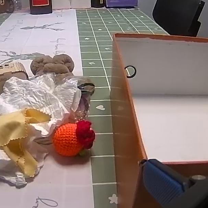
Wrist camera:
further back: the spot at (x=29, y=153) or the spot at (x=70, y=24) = The spot at (x=70, y=24)
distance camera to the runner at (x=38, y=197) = 224 millimetres
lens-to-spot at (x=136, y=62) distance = 364 millimetres
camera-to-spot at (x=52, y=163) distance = 265 millimetres
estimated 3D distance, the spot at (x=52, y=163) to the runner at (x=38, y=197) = 48 millimetres
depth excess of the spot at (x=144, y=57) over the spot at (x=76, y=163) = 90 millimetres
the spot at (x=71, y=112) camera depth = 276 millimetres
